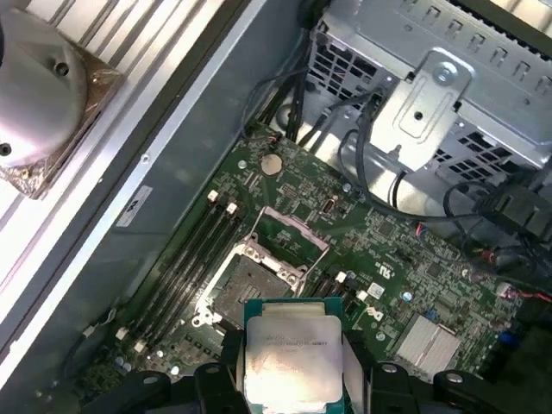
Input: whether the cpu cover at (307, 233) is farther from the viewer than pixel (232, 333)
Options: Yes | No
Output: Yes
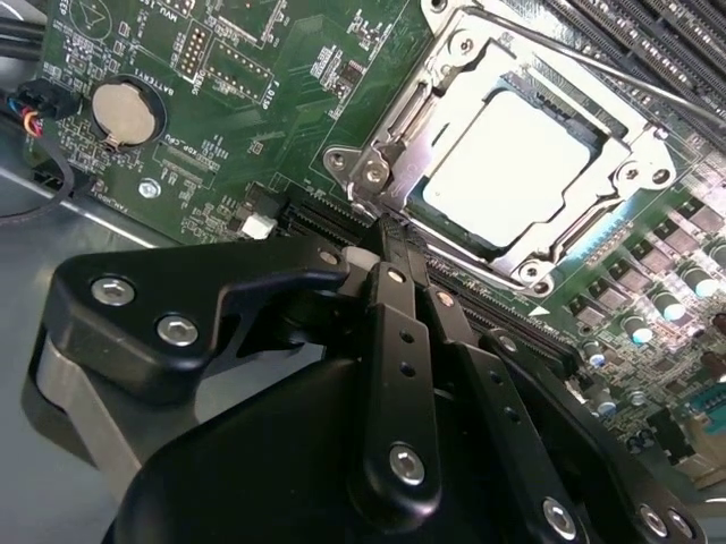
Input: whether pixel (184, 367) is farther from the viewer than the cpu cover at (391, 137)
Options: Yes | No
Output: No
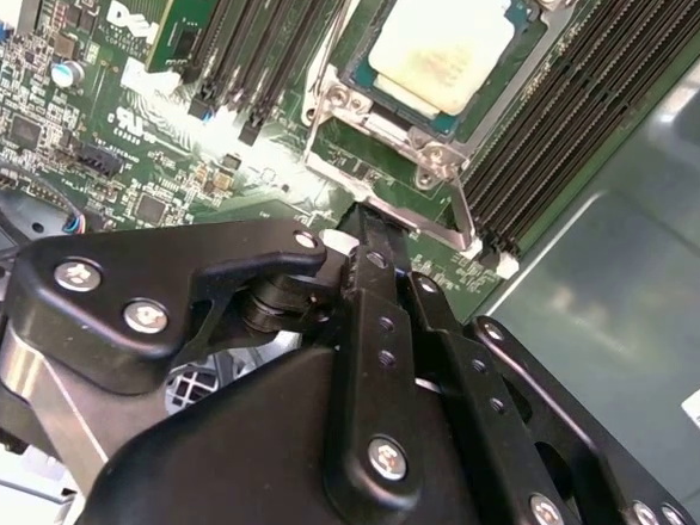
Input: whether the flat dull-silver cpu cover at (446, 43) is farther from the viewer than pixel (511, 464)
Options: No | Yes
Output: Yes
